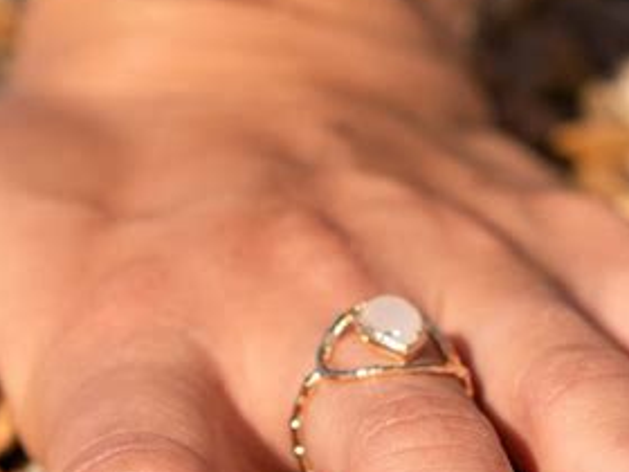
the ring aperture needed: 1.8 cm.
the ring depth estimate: 34.9 cm.
